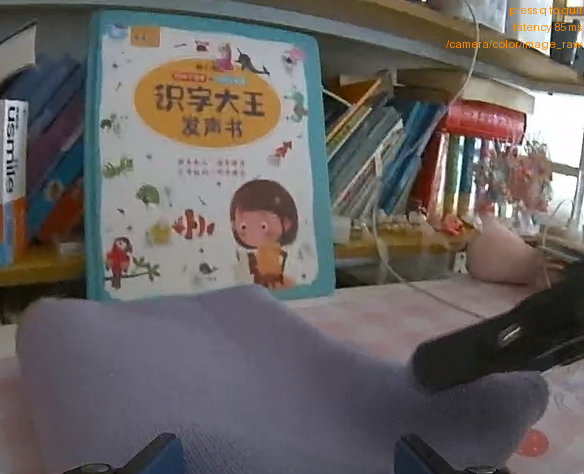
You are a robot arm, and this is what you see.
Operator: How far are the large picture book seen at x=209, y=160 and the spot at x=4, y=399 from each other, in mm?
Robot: 282 mm.
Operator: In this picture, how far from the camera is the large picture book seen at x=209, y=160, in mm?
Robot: 472 mm.
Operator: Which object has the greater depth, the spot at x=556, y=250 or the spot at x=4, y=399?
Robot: The spot at x=556, y=250.
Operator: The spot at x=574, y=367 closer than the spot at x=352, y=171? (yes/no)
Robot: Yes.
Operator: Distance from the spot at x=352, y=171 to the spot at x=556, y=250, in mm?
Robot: 277 mm.
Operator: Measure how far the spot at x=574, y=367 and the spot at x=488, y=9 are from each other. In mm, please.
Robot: 448 mm.
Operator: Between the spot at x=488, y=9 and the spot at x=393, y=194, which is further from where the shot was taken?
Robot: The spot at x=393, y=194.
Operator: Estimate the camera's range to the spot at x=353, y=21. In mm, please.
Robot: 621 mm.
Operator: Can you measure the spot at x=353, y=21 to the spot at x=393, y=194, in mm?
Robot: 241 mm.
